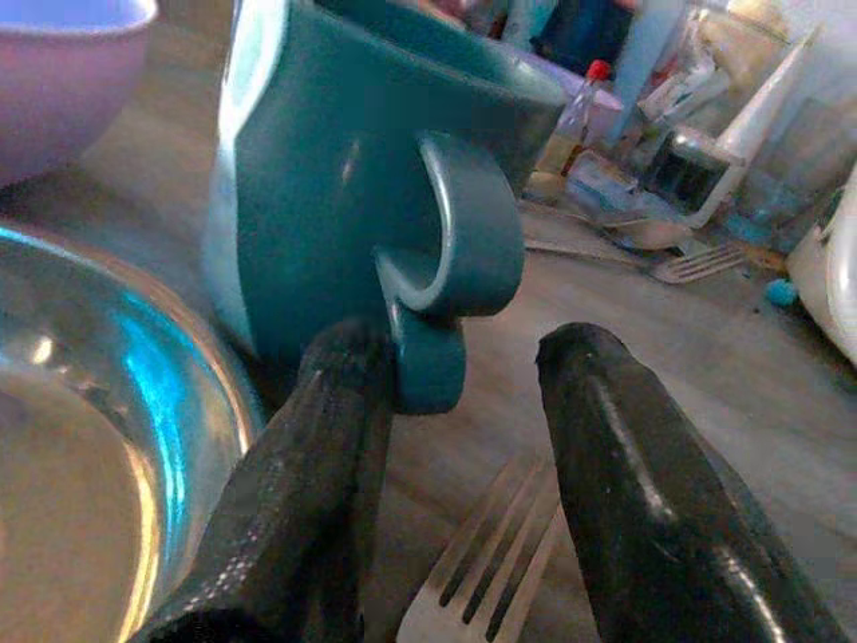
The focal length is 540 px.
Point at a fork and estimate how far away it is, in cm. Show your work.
Location: (462, 603)
Edge pixels: (452, 540), (536, 590)
Apparent span = sqrt((536 - 452)**2 + (590 - 540)**2) = 98 px
Physical span ~ 2.0 cm
Distance from the camera = focal length * physical span / apparent span = 540 * 2.0 / 98 = 11.0 cm
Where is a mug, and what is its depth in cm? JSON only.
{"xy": [384, 133], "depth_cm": 9.9}
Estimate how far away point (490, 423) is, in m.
0.15
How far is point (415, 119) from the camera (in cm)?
9.8
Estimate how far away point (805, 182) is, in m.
0.47
